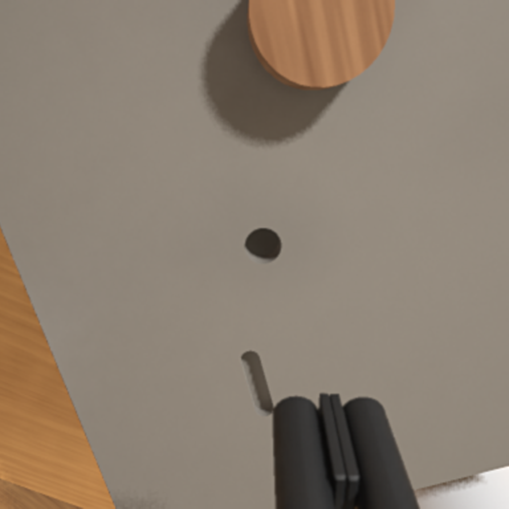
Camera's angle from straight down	15 degrees
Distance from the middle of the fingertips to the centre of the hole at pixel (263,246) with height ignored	2.4 centimetres
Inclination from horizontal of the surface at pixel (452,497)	88 degrees
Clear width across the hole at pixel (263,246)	1.2 centimetres
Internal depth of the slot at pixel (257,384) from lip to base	0.4 centimetres
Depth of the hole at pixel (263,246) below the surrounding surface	0.9 centimetres
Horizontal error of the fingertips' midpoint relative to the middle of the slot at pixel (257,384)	3.0 centimetres
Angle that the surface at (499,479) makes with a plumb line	3 degrees
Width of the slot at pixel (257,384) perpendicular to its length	0.7 centimetres
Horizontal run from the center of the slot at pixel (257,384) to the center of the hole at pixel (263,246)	4.9 centimetres
